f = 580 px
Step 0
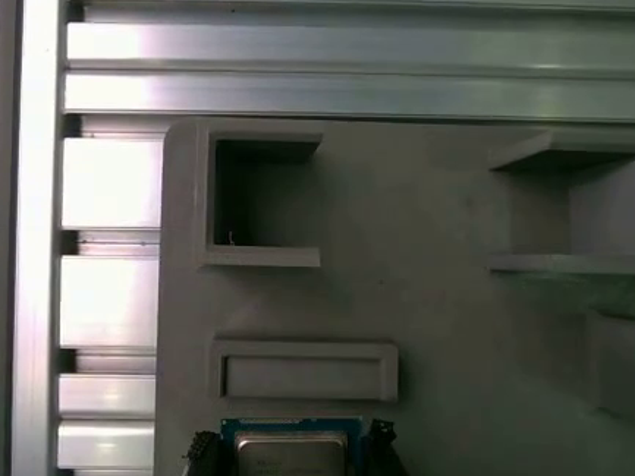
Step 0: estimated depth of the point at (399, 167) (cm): 19.6
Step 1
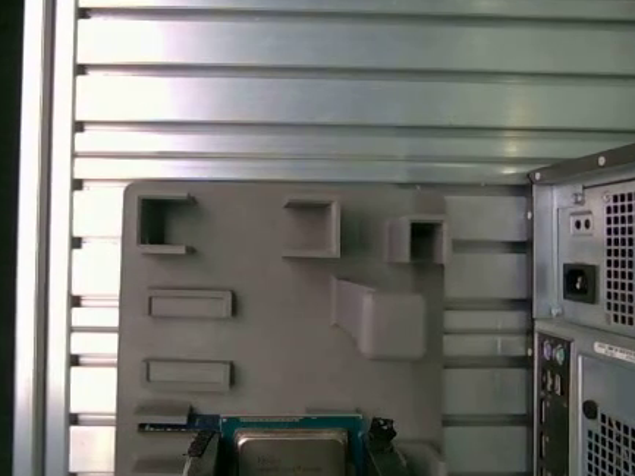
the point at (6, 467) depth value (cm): 117.1
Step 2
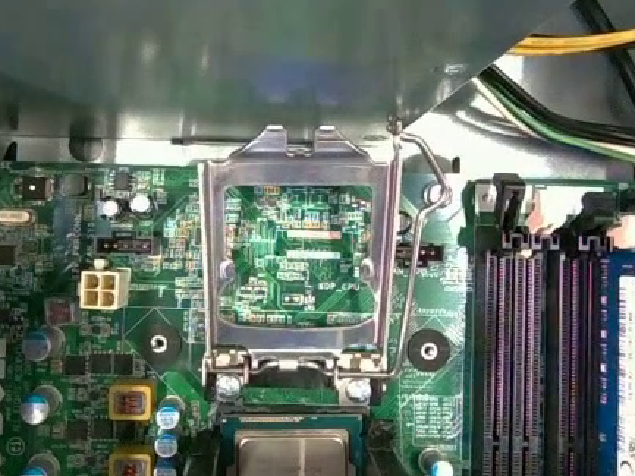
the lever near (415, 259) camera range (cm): 16.2
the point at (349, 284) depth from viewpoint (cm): 16.4
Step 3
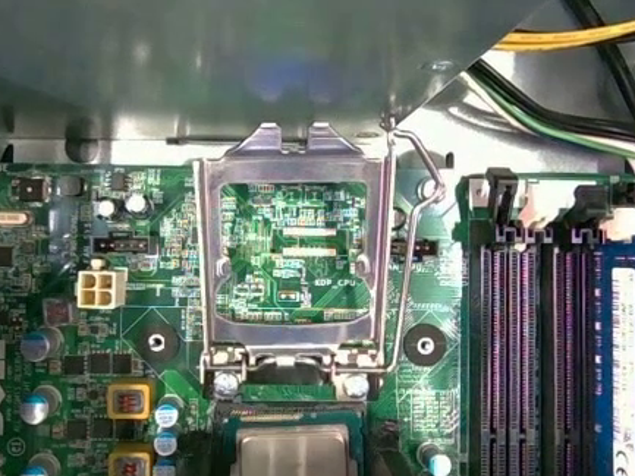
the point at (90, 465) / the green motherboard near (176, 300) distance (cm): 5.1
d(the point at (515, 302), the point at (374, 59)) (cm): 9.5
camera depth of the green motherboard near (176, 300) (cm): 16.0
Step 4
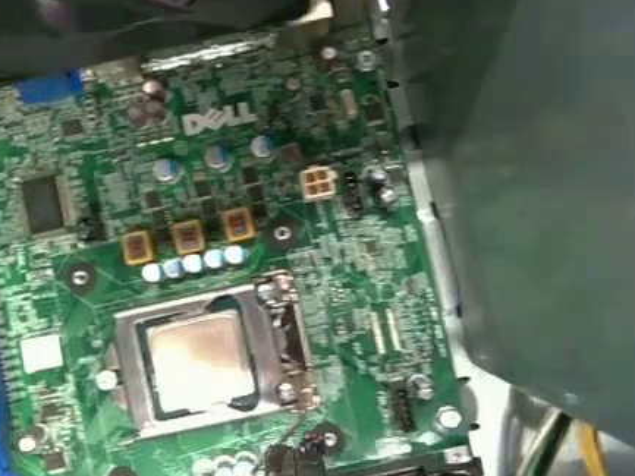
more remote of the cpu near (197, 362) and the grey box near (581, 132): cpu
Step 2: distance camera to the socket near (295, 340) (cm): 15.8
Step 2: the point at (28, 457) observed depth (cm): 15.3
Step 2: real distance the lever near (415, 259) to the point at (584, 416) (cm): 6.2
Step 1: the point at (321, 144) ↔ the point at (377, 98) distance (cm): 5.0
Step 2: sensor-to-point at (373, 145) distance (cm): 16.4
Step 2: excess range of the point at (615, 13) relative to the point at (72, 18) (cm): 10.9
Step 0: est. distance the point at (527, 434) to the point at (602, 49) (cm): 13.6
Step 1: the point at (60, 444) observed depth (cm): 38.0
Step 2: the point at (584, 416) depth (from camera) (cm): 16.4
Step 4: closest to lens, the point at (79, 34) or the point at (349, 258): point at (79, 34)
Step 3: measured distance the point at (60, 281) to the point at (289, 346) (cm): 6.6
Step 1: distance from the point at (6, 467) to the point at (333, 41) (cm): 119.4
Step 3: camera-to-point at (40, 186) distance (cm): 15.5
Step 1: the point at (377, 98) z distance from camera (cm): 40.9
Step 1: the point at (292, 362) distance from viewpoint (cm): 39.3
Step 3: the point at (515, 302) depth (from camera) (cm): 16.7
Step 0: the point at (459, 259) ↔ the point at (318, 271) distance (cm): 4.7
